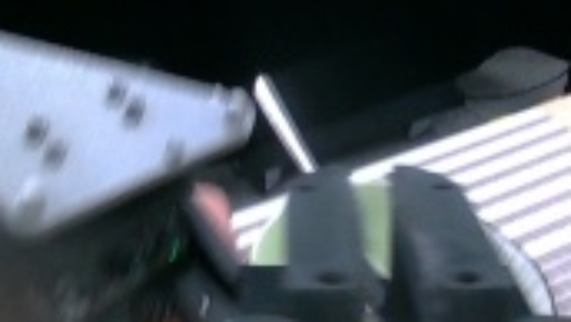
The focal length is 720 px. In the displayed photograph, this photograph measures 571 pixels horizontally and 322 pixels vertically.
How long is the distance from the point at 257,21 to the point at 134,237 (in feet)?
4.163

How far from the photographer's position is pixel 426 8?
1.627 meters

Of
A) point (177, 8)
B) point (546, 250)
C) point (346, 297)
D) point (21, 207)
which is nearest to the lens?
point (346, 297)

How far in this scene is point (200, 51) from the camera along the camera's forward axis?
141.2cm

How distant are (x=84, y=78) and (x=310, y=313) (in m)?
0.112

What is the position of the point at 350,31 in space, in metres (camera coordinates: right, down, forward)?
(0.141, -0.278, 1.561)

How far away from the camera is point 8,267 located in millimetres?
193

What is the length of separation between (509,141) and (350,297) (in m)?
0.528

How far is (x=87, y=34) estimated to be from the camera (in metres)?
1.290

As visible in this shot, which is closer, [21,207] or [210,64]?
[21,207]

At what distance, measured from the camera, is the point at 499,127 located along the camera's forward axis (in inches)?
23.34

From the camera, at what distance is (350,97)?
5.408ft

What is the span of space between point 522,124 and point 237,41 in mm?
919

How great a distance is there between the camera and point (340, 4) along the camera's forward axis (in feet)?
4.968

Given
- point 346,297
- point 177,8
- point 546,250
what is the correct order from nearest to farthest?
point 346,297 < point 546,250 < point 177,8

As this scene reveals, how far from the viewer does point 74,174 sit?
0.516 ft

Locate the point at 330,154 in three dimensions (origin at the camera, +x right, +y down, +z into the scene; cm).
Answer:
(10.4, -1.4, 166.0)

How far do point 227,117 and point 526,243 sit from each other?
34.7 cm

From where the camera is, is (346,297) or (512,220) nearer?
(346,297)

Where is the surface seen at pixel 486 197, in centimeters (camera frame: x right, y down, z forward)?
(14.5, 2.7, 51.7)

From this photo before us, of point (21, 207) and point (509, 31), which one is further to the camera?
point (509, 31)

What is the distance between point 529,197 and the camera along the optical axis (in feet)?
1.675
